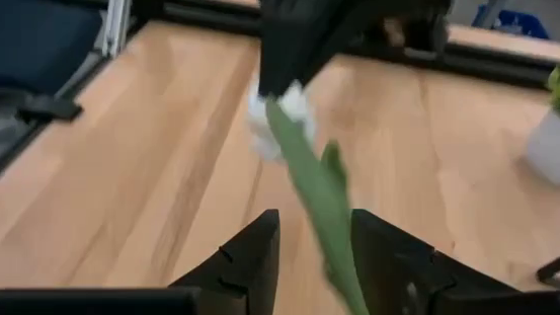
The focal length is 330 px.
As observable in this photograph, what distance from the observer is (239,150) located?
1.142 ft

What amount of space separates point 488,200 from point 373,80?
0.22 m

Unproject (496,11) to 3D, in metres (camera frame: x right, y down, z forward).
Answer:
(1.455, -0.979, 2.191)

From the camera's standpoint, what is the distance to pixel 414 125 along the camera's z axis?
407 millimetres

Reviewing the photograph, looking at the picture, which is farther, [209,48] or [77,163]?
[209,48]

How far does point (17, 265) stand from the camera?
245 mm

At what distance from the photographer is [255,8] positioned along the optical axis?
0.52 metres

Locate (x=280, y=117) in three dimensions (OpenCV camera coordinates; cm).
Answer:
(0.0, -1.7, 14.2)

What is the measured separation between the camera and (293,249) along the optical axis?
27.7 cm

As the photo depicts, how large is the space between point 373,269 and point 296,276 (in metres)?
0.19

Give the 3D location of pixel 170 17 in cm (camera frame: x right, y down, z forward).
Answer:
(-16.9, -21.6, 50.9)

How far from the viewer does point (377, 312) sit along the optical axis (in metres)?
0.08

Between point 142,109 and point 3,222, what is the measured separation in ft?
0.55

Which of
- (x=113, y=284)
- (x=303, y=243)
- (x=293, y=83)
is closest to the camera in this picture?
(x=293, y=83)

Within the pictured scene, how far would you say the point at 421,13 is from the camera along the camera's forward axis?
0.565ft

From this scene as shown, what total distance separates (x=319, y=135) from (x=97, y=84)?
0.901ft

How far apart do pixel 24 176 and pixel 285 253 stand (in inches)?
9.79

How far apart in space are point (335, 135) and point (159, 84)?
22.7cm

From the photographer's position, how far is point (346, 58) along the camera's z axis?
497 millimetres

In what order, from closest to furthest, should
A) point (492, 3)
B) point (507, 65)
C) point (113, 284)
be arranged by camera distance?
1. point (113, 284)
2. point (507, 65)
3. point (492, 3)

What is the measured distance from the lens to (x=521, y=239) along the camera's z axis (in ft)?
1.01

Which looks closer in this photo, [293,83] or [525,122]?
[293,83]

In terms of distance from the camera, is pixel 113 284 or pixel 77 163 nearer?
pixel 113 284
